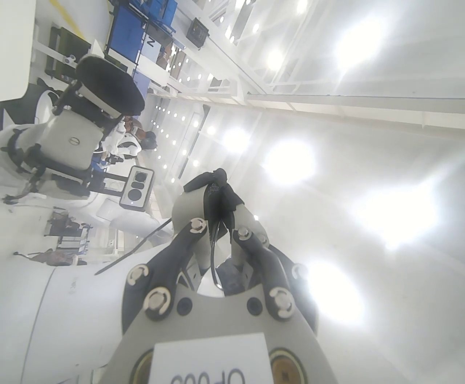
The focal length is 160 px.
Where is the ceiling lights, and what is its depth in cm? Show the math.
Pixel: (291, 160)
Edge pixels: (282, 142), (295, 182)
Span in the image = √((295 - 282)² + (182 - 142)²) = 42 px
Actual span ≈ 113.7 cm
Depth = focal length × actual span / span in the image = 160 × 113.7 / 42 = 433.1 cm
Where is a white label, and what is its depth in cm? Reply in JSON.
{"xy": [212, 360], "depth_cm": 4.8}
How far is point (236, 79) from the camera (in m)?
5.306
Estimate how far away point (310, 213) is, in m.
3.656
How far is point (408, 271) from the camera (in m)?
2.645
